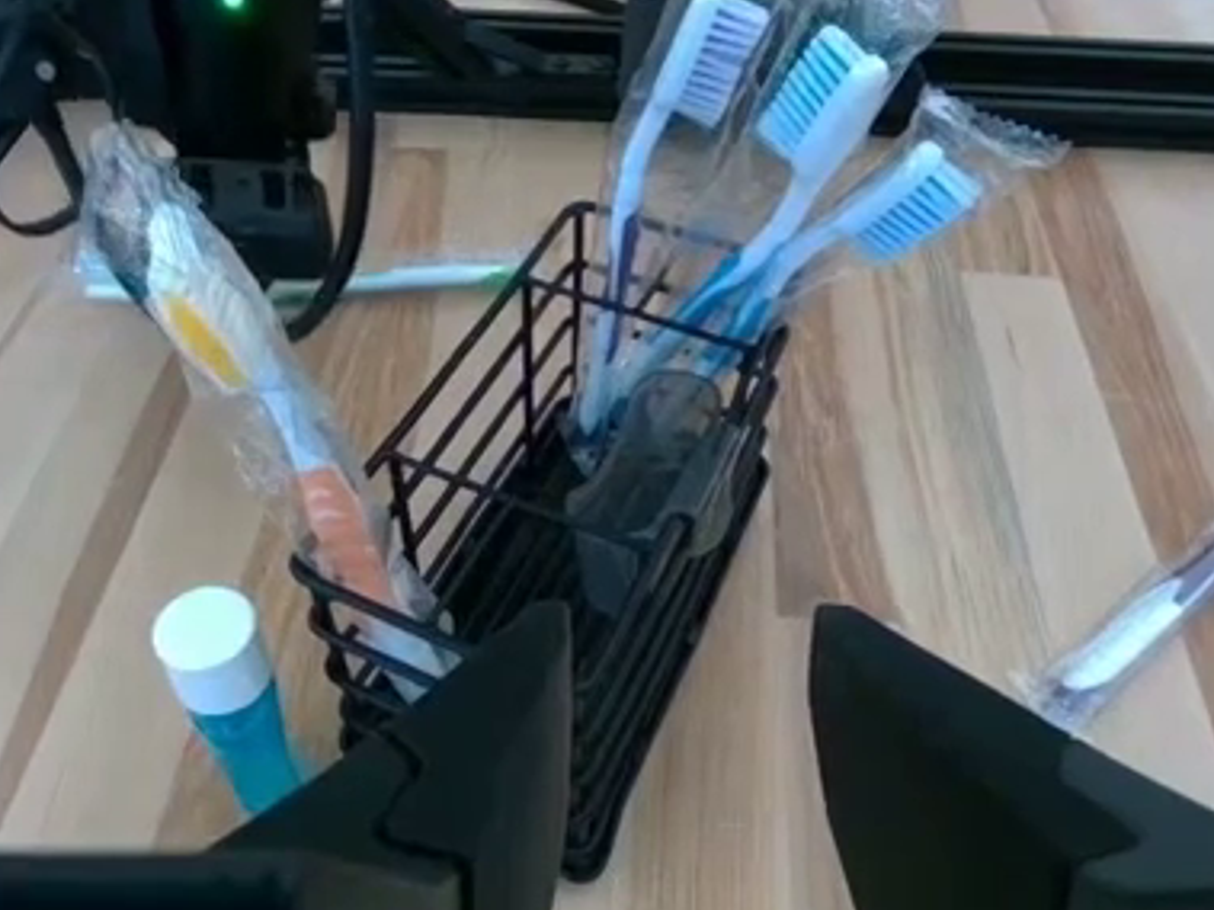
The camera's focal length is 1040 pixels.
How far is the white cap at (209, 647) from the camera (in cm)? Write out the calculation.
Real size ≈ 2.9 cm
Opposite edges: (194, 589), (226, 713)
Size in the image = √((226 − 194)² + (713 − 589)²) = 128 px
Depth = focal length × real size ÷ size in the image = 1040 × 2.9 ÷ 128 = 23.6 cm
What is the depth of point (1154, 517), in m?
0.364
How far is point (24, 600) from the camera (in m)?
0.335
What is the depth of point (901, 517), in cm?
36.3
